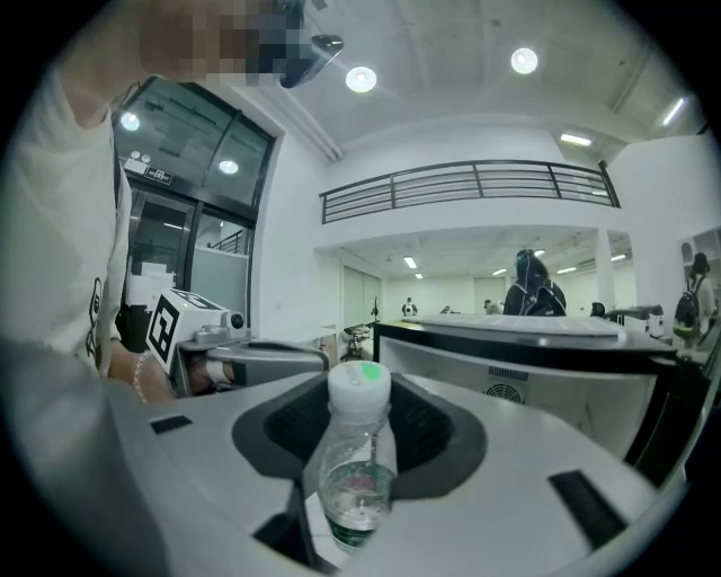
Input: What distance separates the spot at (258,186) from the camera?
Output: The spot at (258,186) appears at a camera distance of 239.7 centimeters.
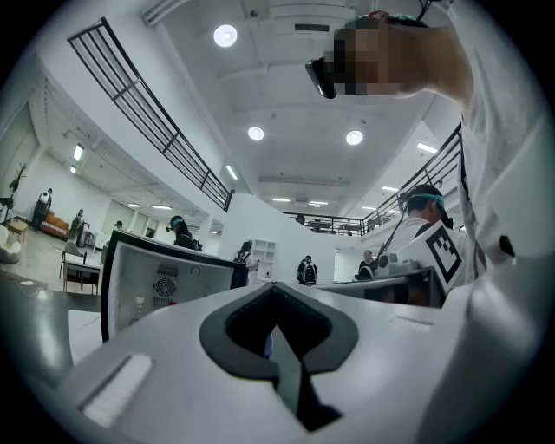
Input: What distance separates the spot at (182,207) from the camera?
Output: The spot at (182,207) appears at a camera distance of 410.2 centimeters.
